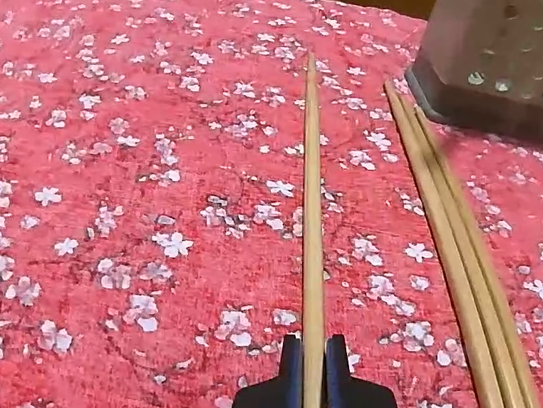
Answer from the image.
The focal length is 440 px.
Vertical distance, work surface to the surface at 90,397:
0 millimetres
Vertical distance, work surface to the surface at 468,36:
53 millimetres
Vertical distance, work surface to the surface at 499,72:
38 millimetres
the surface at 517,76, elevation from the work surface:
38 millimetres
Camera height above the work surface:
123 millimetres
